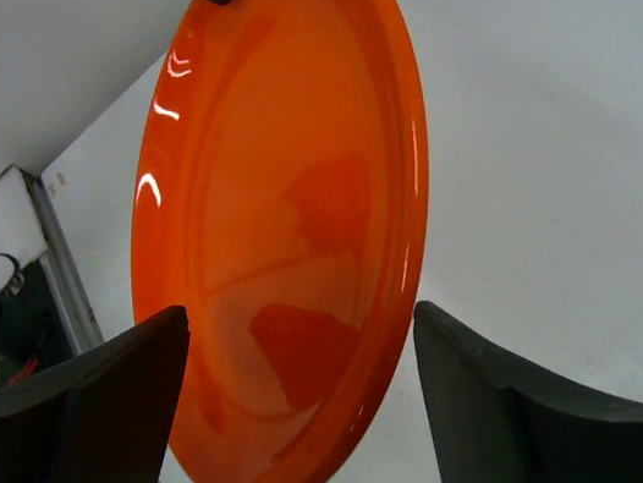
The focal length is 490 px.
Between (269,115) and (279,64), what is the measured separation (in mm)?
14

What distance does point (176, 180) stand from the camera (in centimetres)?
17.4

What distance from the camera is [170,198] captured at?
0.176 metres

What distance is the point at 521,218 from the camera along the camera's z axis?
14.64 inches

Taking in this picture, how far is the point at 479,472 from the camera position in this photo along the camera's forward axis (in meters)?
0.085

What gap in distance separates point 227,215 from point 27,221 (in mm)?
597

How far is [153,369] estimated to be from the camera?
0.109 metres

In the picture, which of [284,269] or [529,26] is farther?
[529,26]

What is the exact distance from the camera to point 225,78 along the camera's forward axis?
15.4 centimetres

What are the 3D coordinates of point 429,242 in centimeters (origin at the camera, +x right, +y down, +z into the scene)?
(8.8, 0.1, 39.6)

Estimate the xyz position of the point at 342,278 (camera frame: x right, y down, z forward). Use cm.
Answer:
(0.5, 0.9, 11.2)

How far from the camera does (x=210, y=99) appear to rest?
6.29 inches

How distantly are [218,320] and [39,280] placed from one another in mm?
522

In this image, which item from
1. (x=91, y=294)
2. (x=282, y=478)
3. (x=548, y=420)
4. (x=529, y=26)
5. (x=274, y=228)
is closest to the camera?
(x=548, y=420)

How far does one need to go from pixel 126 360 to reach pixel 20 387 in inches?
0.76

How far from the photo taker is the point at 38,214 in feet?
2.090

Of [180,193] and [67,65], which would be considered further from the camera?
[67,65]

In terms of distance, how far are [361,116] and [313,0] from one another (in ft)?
0.109

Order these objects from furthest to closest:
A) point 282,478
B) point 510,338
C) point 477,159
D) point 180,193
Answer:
point 477,159, point 510,338, point 180,193, point 282,478

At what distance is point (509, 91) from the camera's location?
1.379 ft

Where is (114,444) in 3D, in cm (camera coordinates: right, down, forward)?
(-3.9, 3.8, 8.8)

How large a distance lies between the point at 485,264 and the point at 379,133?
11.37 inches

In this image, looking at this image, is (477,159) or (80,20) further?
(80,20)
